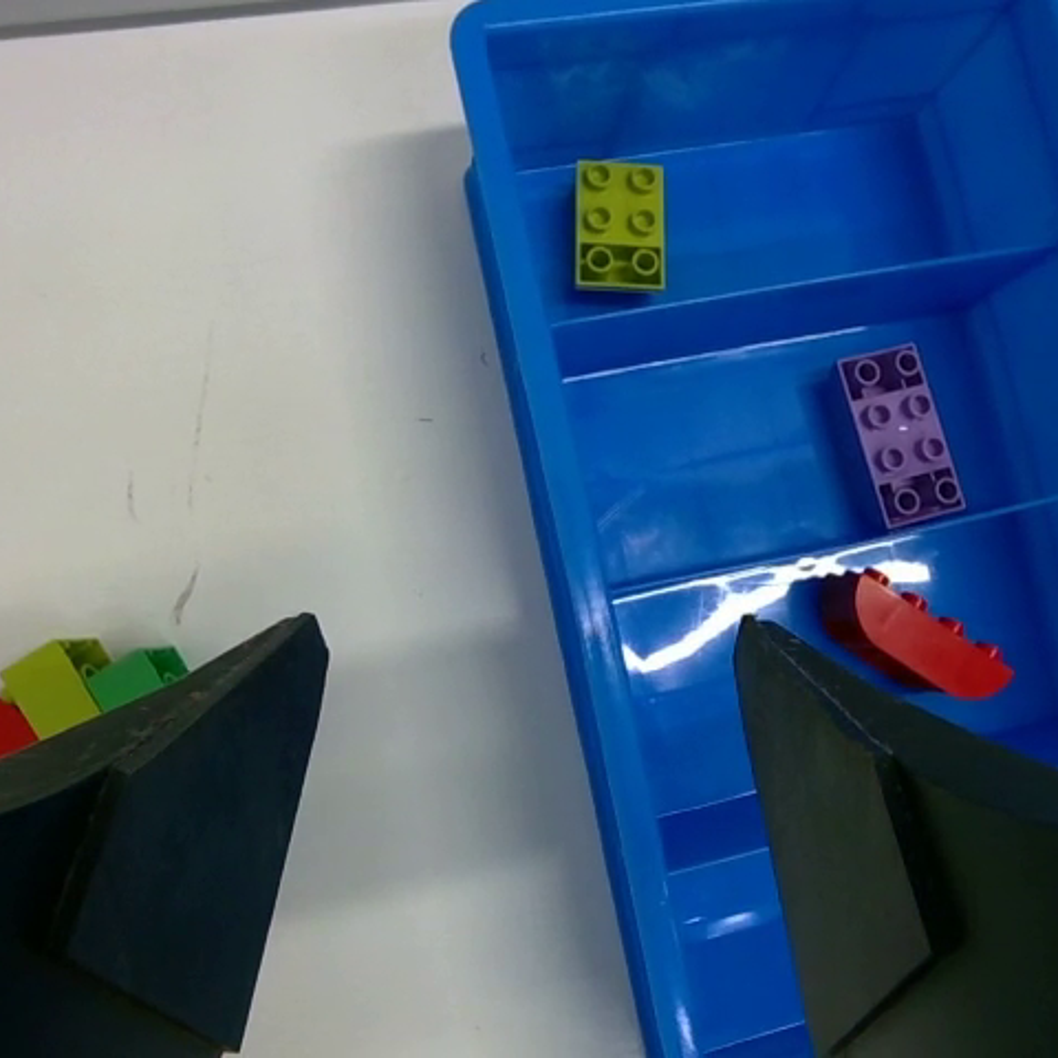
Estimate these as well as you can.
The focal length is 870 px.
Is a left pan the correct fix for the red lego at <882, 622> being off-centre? no
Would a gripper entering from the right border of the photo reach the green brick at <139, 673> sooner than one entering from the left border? no
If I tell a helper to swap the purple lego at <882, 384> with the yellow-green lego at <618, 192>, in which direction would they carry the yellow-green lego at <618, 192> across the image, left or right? right
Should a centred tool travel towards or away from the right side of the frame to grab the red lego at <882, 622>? towards
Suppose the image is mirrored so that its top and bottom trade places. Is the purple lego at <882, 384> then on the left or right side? right
